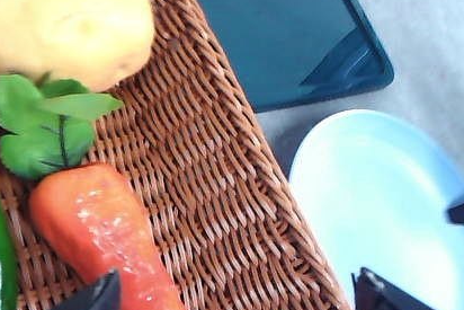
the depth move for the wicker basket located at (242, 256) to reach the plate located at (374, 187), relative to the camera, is farther
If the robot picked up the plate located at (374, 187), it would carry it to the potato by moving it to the left in the frame.
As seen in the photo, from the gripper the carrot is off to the left.
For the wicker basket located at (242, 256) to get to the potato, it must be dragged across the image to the left.
